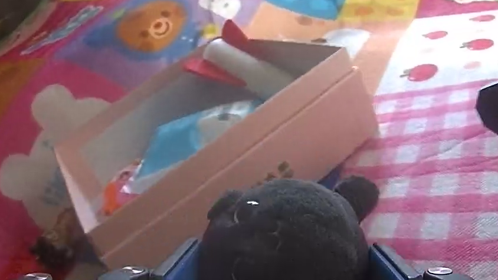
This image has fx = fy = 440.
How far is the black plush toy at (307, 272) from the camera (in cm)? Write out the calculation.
Real size ≈ 4.9 cm
Endpoints: (197, 275), (368, 271)
Size in pixels = √((368 - 197)² + (275 - 271)²) = 171 px
Distance = focal length × real size / size in pixels = 440 × 4.9 / 171 = 12.6 cm
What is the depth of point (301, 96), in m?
0.266
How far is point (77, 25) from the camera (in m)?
0.554
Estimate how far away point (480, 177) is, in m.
0.229
